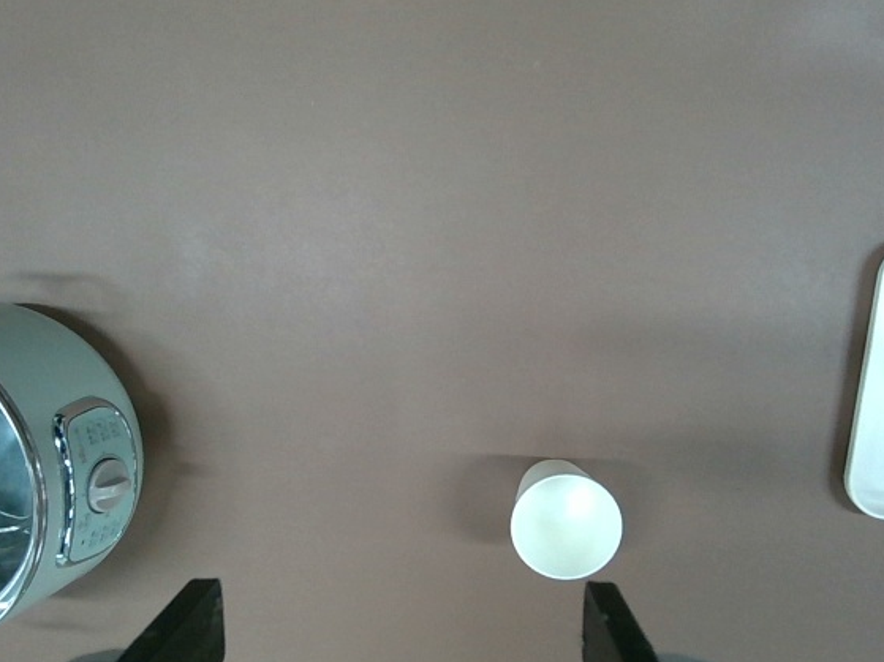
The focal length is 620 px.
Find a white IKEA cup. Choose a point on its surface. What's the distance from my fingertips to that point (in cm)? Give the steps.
Where the fingertips would meet: pixel (402, 614), depth ≈ 16.4 cm
White IKEA cup: pixel (568, 519), depth ≈ 42.4 cm
Forward = object depth − fingertip depth = 42.4 − 16.4 = 26.0 cm
Right of the fingertips ≈ 9.8 cm
Down from the fingertips ≈ 3.2 cm
Straight-line distance = √(forward² + right² + down²) = √(26.0² + 9.8² + 3.2²) = 28.0 cm
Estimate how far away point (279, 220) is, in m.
0.496
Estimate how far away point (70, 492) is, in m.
0.417
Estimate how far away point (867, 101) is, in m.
0.451
